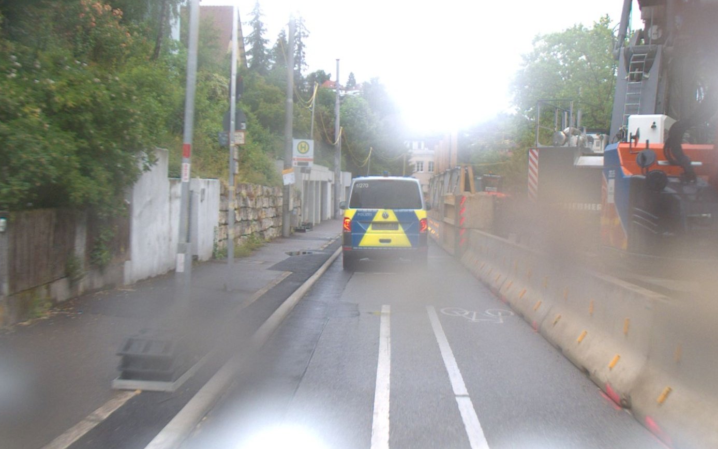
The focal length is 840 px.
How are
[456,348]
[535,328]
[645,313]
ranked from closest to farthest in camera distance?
[645,313]
[456,348]
[535,328]

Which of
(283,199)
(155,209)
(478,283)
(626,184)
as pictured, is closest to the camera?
(626,184)

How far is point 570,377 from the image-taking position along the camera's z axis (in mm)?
7298

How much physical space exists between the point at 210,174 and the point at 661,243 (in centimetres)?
1253

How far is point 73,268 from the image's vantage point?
994 cm

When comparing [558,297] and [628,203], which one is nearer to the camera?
[628,203]

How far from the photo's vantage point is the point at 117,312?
9471 mm

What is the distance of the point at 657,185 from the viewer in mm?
7971

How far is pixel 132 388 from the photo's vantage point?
20.4 ft

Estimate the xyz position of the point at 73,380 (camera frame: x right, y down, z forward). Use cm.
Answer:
(-217, 113, 639)

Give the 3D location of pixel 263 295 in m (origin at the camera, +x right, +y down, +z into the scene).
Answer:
(-1.35, 0.96, 11.91)

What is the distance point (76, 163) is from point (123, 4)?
21729 mm

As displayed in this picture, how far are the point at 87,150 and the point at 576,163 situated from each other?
12.2 meters

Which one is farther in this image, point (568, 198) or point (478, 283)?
point (568, 198)

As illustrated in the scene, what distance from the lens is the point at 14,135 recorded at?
872 centimetres

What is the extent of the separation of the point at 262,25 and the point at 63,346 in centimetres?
6989

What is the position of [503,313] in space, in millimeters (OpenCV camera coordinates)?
(1897, 1114, 10971)

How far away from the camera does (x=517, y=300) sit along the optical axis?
11.8 m

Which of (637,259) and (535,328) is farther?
(535,328)

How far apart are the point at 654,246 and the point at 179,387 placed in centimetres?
478

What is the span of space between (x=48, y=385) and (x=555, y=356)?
4656 mm

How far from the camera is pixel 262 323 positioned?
31.0ft

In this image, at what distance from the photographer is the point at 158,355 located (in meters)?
6.31
